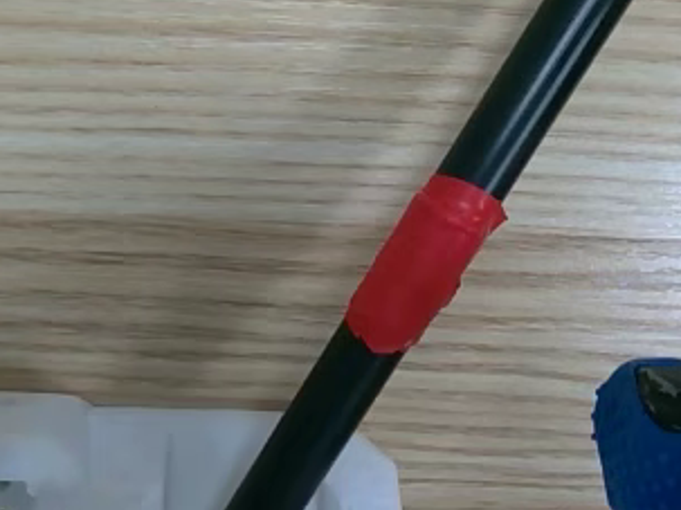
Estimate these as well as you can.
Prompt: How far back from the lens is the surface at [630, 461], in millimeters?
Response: 106 mm

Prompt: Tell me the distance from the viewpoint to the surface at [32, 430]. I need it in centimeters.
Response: 15.6 cm

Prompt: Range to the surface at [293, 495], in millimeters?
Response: 145 mm

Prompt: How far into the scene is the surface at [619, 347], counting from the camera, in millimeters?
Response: 179 mm

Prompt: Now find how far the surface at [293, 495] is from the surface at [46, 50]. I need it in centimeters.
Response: 8.5 cm

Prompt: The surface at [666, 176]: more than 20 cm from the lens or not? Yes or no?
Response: No

